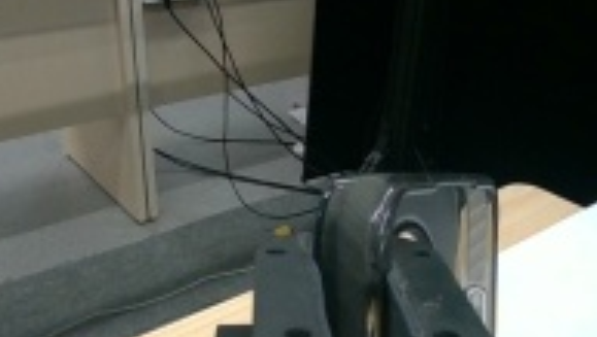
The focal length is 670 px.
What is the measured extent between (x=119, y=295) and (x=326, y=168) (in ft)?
1.947

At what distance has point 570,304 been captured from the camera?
505mm

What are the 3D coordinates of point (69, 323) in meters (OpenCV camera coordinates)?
(-0.515, 0.347, 1.470)

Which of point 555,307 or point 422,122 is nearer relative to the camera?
point 555,307

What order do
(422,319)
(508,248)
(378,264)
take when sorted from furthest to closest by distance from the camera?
(508,248) → (378,264) → (422,319)

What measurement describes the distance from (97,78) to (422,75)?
759 mm

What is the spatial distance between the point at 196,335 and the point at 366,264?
0.410 m

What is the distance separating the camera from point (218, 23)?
1.703 meters

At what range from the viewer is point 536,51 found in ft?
4.250

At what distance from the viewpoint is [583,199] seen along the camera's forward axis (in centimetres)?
128.8

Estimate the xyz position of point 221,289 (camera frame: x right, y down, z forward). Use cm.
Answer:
(-18.7, 29.3, 160.2)

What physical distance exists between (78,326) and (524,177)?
101.2 cm

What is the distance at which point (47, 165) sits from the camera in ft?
7.068

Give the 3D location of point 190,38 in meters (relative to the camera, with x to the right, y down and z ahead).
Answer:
(-0.270, -0.318, 1.708)

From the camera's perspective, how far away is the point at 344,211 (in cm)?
11.3

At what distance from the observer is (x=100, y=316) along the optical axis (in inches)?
58.91

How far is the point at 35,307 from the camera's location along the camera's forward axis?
151.7 centimetres

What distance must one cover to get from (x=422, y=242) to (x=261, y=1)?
1.731 meters

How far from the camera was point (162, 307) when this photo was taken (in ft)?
5.028

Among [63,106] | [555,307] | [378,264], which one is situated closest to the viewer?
[378,264]

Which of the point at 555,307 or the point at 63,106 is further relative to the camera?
the point at 63,106

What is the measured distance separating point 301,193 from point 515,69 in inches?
32.75
